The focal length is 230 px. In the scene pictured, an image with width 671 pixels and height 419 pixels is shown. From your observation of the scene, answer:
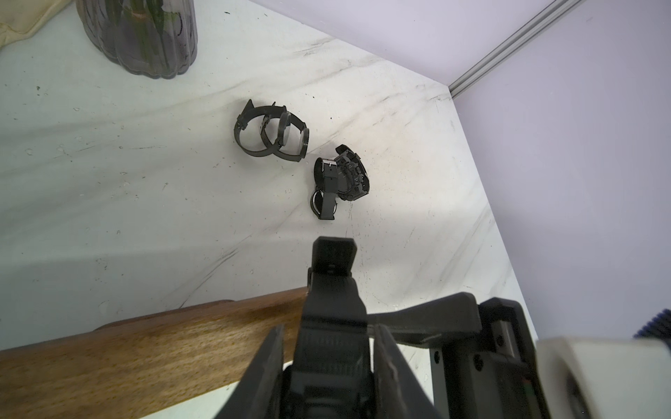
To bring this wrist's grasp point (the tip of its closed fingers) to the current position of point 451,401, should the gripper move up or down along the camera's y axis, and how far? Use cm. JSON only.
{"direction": "down", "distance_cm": 6.1}

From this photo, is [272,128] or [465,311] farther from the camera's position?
[272,128]

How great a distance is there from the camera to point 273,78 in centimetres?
36.9

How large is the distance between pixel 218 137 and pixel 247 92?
0.086 metres

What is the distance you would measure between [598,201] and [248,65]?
0.748 meters

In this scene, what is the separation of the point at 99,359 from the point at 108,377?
11mm

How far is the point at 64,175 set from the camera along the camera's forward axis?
0.691ft

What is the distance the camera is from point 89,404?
0.419ft

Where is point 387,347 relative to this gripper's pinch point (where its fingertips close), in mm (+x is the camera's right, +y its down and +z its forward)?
(20, -5, -14)

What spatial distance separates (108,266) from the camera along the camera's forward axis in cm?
20.8

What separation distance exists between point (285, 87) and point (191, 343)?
345 mm

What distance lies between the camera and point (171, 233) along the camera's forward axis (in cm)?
24.0

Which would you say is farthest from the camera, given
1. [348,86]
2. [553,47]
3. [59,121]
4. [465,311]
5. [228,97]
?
[553,47]

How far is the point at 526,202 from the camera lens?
61.3cm

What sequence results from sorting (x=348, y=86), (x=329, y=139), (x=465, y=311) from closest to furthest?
(x=465, y=311)
(x=329, y=139)
(x=348, y=86)

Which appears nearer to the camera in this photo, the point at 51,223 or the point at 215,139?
the point at 51,223

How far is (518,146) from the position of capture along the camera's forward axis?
0.621 metres

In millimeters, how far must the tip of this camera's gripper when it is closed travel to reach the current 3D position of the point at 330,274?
29

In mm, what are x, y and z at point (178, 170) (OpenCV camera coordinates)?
(-167, -37, 260)

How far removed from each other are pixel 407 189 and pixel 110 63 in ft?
1.499

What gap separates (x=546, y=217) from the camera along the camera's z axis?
0.581 meters

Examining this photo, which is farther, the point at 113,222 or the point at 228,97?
the point at 228,97

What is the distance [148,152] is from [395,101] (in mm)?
477

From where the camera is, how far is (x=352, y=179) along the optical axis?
1.104ft

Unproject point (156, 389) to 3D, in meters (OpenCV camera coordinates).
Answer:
(-0.106, 0.104, 0.143)

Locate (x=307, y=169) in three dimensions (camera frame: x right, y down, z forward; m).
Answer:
(-0.034, -0.051, 0.352)

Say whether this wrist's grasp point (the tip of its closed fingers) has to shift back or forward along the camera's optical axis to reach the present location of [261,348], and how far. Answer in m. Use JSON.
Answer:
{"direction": "back", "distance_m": 0.019}
